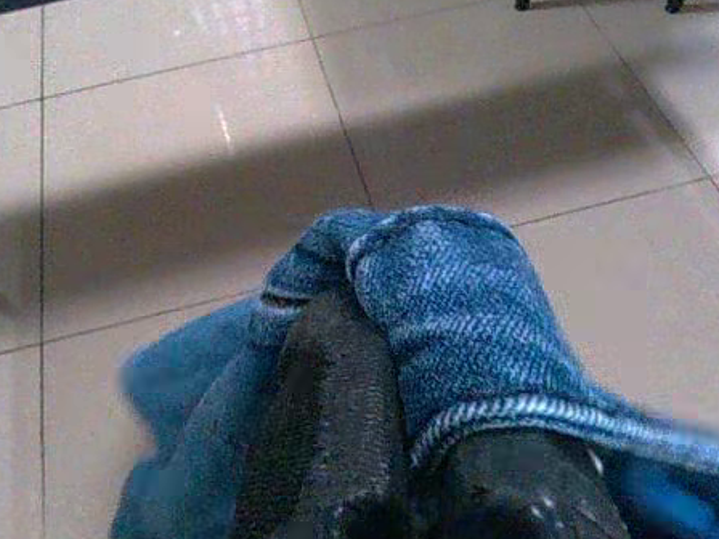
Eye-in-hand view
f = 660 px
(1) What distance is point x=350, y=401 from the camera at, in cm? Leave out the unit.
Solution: 6.3
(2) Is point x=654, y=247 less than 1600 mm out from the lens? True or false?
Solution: true
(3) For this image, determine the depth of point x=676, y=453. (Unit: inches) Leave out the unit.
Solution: 2.8
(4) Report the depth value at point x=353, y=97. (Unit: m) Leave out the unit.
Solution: 1.139
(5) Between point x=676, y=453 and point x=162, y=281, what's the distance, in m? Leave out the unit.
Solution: 0.962
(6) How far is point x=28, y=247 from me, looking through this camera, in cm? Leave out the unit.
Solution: 101.7
